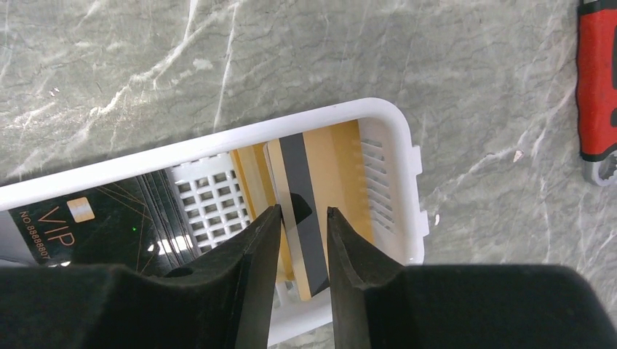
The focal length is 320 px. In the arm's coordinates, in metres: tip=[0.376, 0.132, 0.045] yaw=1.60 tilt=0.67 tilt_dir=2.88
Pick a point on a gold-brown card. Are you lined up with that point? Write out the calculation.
Gold-brown card: at (330, 182)
Going straight down, the gripper lands at: (295, 201)
Gap right in the image ≈ 0.021 m
Gap up in the image ≈ 0.006 m
Image right, in the arm's axes = (cos(yaw), sin(yaw)) = (cos(1.60), sin(1.60)) = (-0.029, 1.000)
Image up, in the arm's axes = (-sin(yaw), cos(yaw)) = (-1.000, -0.029)
Move = gap right × image right + gap up × image up = 0.021 × (-0.029, 1.000) + 0.006 × (-1.000, -0.029) = (-0.007, 0.021) m
Goal = tip + move = (0.376, 0.132) + (-0.007, 0.021) = (0.369, 0.153) m
Length of the move = √((-0.007)² + 0.021²) = 0.022 m
Lined up (within 0.02 m)? 0.022 ≥ 0.02, so no
